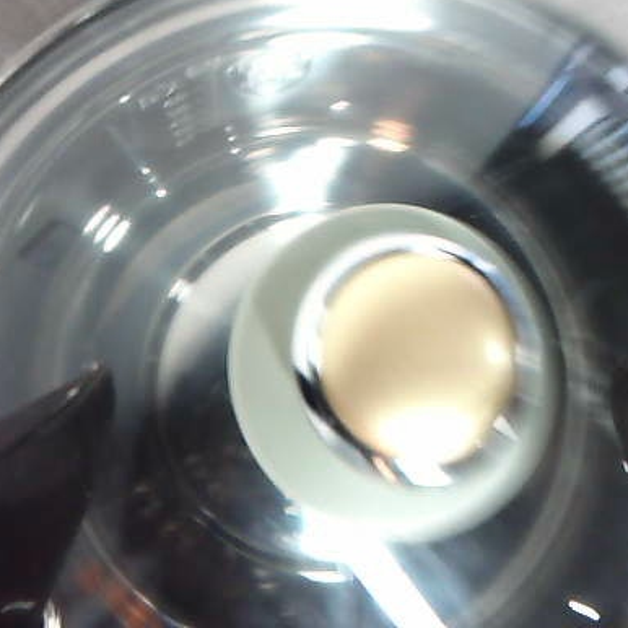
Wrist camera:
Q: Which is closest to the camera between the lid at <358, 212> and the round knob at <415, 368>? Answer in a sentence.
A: The closer one is the round knob.
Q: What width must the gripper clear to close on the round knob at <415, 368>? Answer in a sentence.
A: My estimate is 38 mm.
